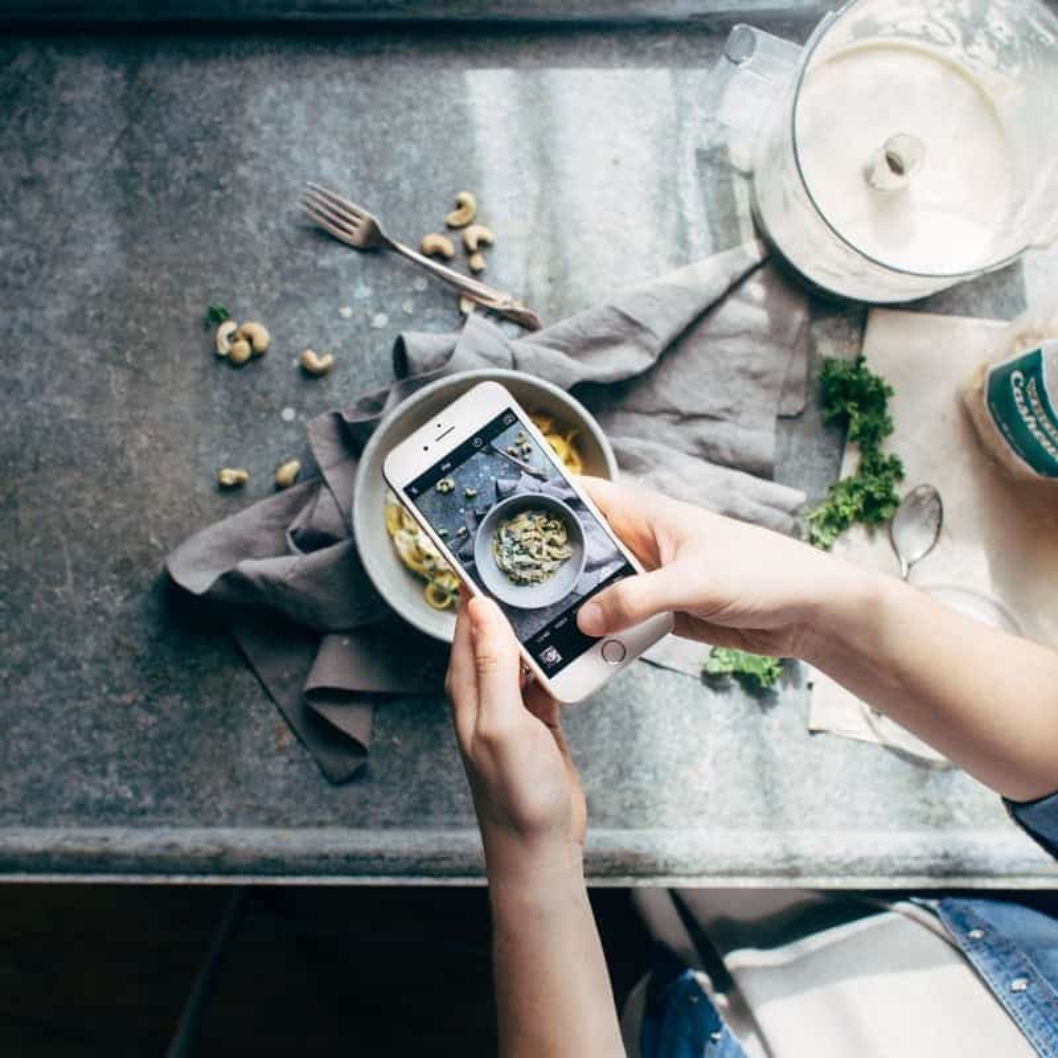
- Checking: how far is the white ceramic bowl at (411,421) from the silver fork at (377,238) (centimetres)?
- roughly 13.3 cm
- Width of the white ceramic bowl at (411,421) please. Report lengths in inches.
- roughly 5.8 in
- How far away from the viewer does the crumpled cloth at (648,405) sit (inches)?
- roughly 37.0 in
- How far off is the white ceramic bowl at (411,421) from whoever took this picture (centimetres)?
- roughly 87.9 cm
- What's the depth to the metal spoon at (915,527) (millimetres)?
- roughly 931 mm
